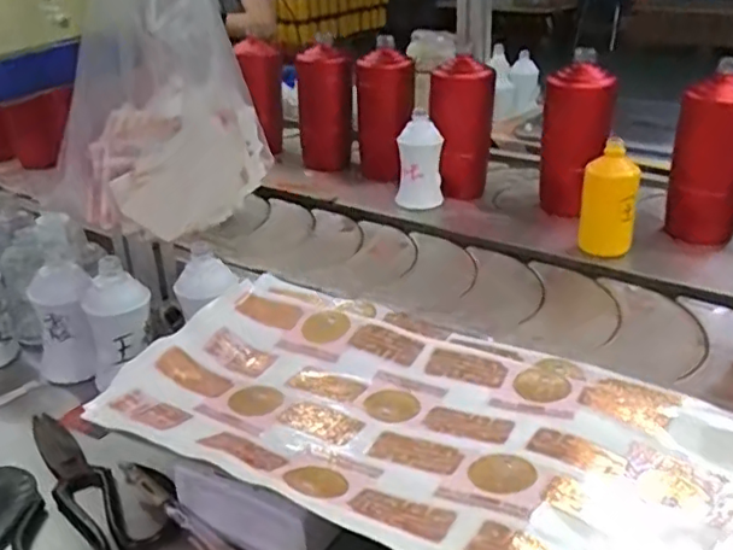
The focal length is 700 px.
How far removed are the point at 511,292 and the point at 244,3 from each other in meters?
1.64

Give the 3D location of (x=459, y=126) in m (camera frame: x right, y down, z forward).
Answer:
(0.115, -0.184, 0.870)

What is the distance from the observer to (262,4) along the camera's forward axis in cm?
208.2

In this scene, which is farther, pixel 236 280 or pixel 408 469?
pixel 236 280

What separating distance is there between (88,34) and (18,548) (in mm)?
356

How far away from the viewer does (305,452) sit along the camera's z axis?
460 millimetres

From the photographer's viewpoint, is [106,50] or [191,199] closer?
[106,50]

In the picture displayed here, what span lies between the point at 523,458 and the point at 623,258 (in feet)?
1.23

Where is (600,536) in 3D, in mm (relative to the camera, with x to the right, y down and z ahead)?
(130, 144, 390)

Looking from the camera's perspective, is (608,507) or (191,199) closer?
(608,507)

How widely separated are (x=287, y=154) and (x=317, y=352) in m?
0.62

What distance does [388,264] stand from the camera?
0.78m

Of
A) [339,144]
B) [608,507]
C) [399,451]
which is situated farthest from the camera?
[339,144]

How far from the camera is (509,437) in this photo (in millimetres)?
466

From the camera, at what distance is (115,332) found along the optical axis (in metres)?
0.60

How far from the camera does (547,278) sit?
2.403ft

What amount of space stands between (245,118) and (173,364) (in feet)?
0.72

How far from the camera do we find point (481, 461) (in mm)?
443

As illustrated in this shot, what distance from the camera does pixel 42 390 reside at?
0.63 metres

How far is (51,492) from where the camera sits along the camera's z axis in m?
0.50

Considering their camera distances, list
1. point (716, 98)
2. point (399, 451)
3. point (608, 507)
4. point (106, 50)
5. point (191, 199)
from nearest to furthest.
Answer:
point (608, 507), point (399, 451), point (106, 50), point (191, 199), point (716, 98)

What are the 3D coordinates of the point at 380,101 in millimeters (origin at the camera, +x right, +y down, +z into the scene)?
(20, -250, 1019)

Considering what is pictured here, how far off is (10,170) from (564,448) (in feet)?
3.16
